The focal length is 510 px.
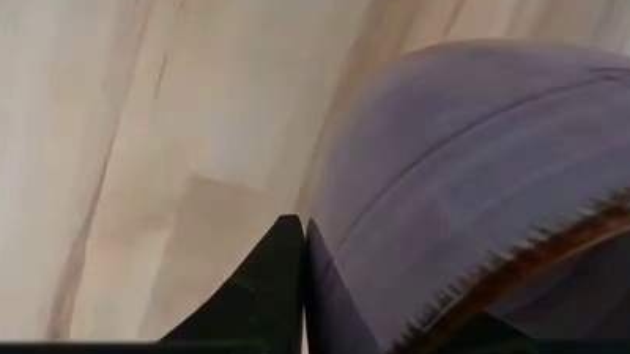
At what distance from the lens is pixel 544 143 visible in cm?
6.9

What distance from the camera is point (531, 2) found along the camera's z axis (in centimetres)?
30.6

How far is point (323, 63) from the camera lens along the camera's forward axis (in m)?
0.287

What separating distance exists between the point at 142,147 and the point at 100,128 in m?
0.025

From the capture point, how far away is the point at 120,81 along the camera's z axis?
0.261 m

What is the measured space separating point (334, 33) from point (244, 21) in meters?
0.051

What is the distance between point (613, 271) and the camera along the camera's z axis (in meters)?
0.115

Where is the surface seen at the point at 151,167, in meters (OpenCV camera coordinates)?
(-0.092, -0.005, 0.283)

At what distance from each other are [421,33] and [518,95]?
0.754ft

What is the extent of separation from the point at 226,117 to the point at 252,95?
0.064 feet

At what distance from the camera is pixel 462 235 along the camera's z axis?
0.065 meters

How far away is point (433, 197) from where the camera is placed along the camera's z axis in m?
0.072

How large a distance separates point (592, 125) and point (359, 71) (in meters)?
0.232

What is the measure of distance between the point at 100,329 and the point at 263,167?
145mm

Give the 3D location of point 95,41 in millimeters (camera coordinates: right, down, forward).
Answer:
(-113, -69, 250)

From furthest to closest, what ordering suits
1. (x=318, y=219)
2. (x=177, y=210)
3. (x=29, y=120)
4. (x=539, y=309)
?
(x=177, y=210) → (x=29, y=120) → (x=539, y=309) → (x=318, y=219)

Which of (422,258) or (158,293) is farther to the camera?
(158,293)

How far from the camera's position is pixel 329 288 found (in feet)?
0.264

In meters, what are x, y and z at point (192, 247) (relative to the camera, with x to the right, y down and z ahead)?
(-0.075, 0.043, 0.309)

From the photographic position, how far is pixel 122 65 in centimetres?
25.8

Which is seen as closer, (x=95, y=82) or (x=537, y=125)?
(x=537, y=125)

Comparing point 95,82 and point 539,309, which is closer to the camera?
point 539,309

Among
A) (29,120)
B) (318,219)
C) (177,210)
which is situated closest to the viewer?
(318,219)
